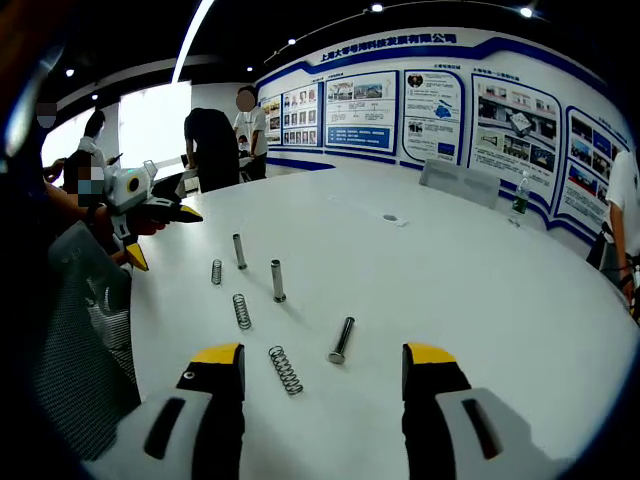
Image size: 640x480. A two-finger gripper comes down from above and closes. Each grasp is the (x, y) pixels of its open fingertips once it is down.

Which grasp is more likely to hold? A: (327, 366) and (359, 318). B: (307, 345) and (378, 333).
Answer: A

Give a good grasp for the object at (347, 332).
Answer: [[325, 337], [361, 344]]

